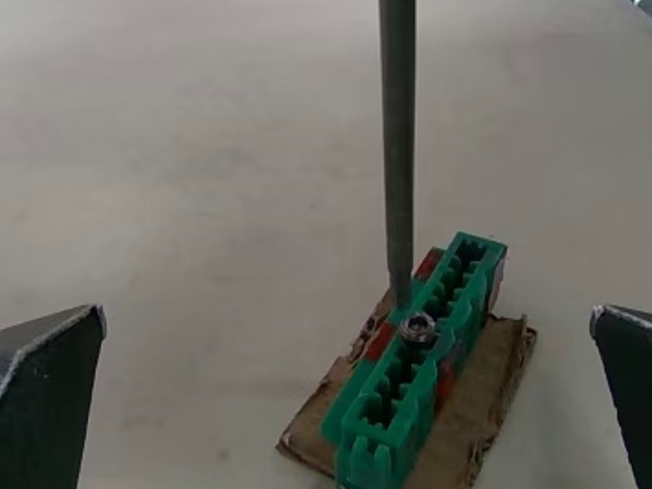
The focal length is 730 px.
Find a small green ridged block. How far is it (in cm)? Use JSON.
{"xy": [377, 423], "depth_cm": 10.1}
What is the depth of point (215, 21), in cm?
21.5
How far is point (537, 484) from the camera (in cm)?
10.4
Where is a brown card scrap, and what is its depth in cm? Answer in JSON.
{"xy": [467, 425], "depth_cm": 11.0}
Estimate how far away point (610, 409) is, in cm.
11.2
